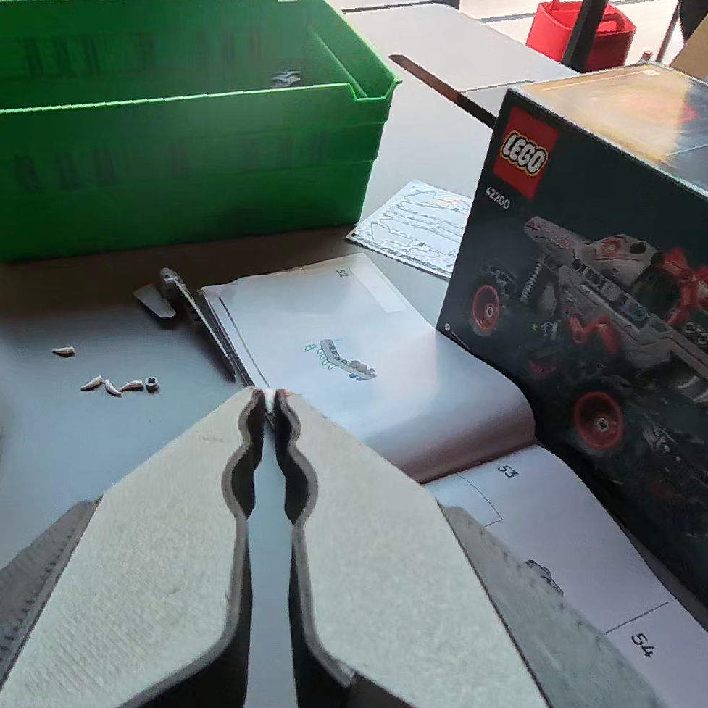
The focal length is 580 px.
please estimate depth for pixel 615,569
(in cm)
Its depth is about 27.1 cm.
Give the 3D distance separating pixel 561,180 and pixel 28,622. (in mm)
About 271 mm, straight-line.
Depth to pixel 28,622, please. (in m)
Estimated at 0.065 m.
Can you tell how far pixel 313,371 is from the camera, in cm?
Somewhere near 33.5 cm.
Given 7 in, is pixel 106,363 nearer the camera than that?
No
